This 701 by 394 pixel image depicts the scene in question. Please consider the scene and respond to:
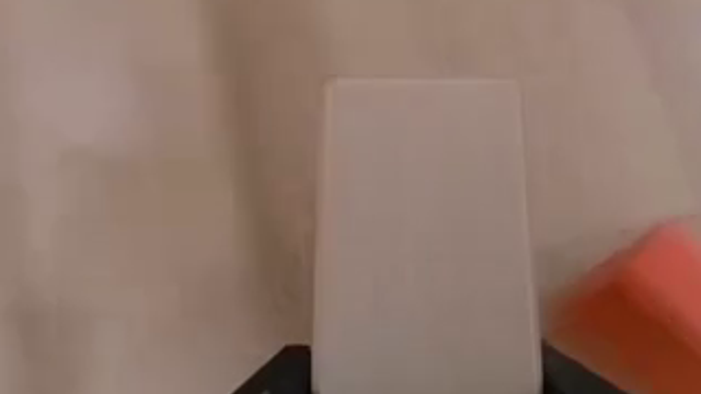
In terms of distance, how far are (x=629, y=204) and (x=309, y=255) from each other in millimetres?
68

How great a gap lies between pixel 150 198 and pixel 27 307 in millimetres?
31

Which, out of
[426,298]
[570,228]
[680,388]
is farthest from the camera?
[570,228]

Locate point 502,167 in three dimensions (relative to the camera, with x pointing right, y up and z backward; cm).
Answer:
(2.0, 0.4, -9.4)

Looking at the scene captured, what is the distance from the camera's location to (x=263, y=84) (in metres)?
0.153

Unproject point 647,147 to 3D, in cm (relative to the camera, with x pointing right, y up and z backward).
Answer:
(6.4, 1.0, -15.4)

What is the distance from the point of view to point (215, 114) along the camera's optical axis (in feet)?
0.491

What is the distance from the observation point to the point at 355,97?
99 mm

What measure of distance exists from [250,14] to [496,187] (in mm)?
87

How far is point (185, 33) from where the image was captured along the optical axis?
0.513ft

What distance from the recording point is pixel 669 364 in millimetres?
121

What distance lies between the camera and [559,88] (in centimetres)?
15.8

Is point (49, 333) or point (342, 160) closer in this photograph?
point (342, 160)

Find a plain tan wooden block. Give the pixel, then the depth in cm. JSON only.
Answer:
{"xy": [426, 213], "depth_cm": 9.2}

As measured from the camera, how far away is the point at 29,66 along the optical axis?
0.151m

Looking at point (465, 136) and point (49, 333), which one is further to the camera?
point (49, 333)

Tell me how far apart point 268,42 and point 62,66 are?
4.4 cm

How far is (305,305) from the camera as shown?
0.136 meters
